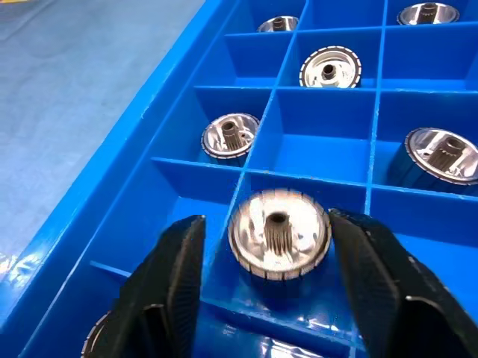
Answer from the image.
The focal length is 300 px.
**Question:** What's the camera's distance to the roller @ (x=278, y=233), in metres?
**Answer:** Roughly 0.111 metres.

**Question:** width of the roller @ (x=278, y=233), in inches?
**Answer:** Around 1.6 inches, I'd say.

